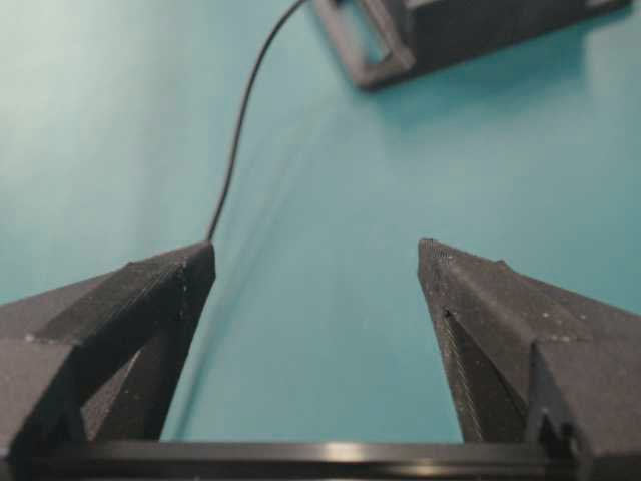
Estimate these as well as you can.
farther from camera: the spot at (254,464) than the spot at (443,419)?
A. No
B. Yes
A
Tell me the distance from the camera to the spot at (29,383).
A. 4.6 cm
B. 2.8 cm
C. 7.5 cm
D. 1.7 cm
C
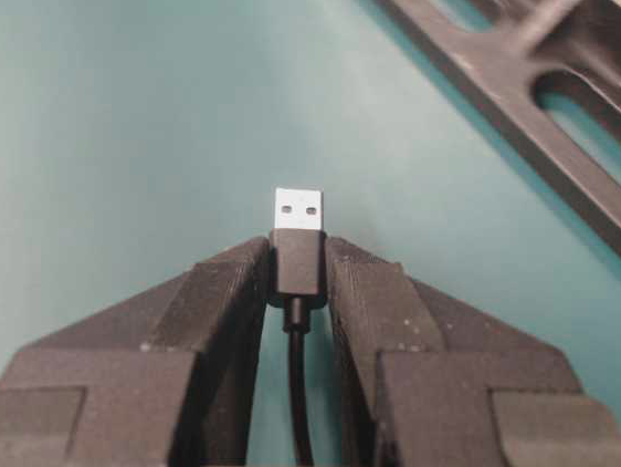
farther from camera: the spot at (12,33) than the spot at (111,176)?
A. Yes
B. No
A
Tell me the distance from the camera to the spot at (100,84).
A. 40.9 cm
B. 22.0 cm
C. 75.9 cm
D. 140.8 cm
B
